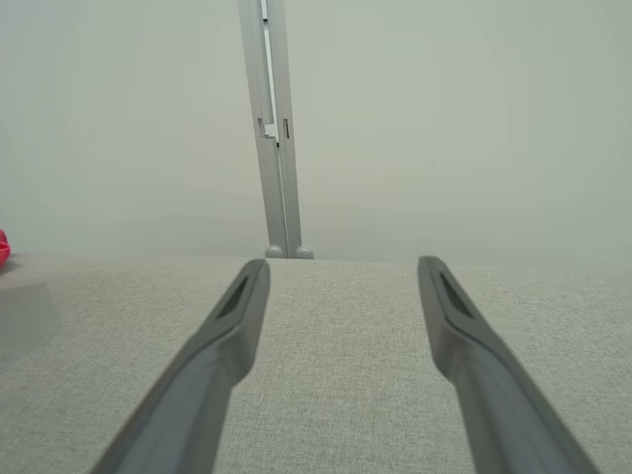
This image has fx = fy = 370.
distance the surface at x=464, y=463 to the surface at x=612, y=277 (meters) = 0.328
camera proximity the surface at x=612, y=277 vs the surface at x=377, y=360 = surface at x=377, y=360
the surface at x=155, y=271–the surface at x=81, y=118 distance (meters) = 0.514
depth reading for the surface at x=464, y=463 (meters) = 0.214
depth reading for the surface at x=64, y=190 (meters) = 0.856
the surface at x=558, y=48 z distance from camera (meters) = 0.564
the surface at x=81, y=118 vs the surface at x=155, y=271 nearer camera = surface at x=155, y=271
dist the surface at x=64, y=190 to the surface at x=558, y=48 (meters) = 1.013
